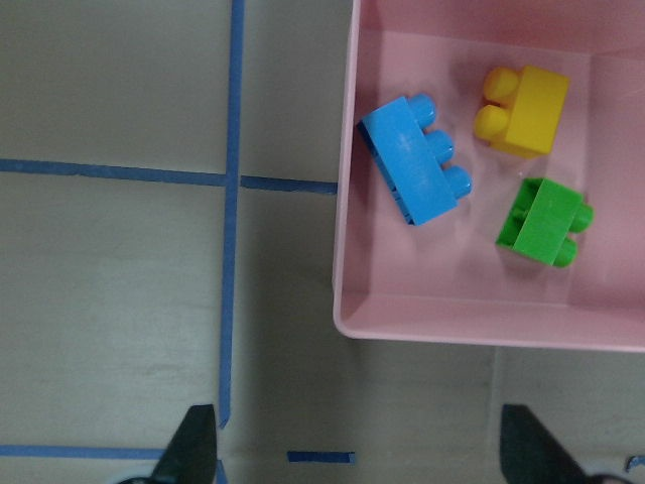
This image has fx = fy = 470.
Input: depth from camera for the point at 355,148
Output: 39.2 cm
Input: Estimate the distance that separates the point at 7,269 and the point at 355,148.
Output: 31.8 cm
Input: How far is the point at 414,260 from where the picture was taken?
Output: 40.8 cm
